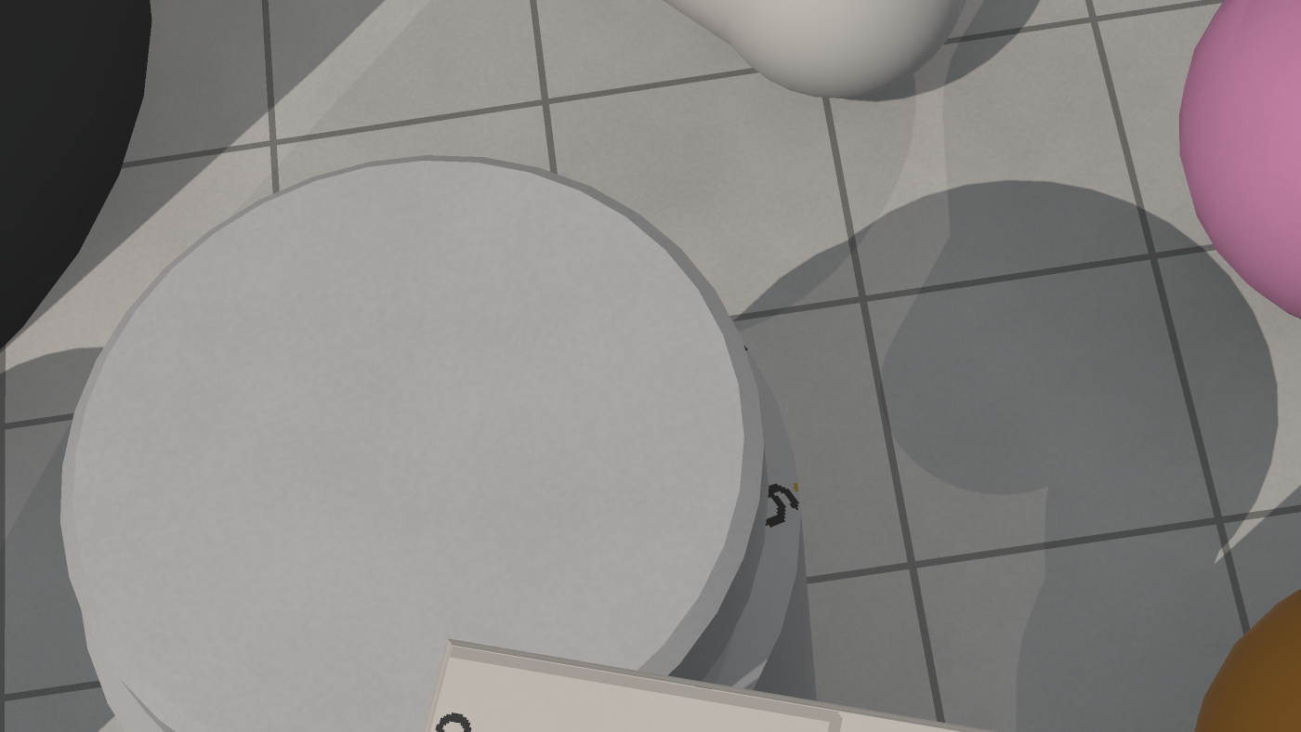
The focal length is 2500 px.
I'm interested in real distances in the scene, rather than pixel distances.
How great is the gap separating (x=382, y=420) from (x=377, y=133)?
187 mm

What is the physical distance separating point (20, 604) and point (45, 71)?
8.8 centimetres

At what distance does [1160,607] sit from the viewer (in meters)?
0.394

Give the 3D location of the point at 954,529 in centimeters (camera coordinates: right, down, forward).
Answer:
(4.9, 2.6, 40.4)

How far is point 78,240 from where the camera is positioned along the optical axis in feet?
1.448

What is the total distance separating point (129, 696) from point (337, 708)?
0.110ft

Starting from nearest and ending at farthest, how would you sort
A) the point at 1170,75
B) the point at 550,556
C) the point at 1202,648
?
the point at 550,556 → the point at 1202,648 → the point at 1170,75

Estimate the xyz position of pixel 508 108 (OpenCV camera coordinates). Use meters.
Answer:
(-0.025, -0.046, 0.449)

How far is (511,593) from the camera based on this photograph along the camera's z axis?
0.259 m

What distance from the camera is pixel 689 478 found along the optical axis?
0.863ft

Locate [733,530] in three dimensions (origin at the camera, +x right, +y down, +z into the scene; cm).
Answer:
(0.9, 1.7, 26.0)

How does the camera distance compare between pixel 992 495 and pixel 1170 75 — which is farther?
pixel 1170 75

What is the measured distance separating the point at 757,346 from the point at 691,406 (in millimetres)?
156

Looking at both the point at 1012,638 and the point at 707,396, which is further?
the point at 1012,638

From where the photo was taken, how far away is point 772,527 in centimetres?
27.8

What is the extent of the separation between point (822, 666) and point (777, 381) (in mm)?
51

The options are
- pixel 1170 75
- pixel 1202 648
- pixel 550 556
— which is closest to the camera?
pixel 550 556

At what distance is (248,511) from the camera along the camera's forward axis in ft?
0.872

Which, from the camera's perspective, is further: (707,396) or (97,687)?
(97,687)

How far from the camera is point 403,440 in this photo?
268mm

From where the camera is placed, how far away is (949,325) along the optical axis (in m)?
0.421

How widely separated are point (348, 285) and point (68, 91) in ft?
0.533

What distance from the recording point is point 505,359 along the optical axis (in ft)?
0.891
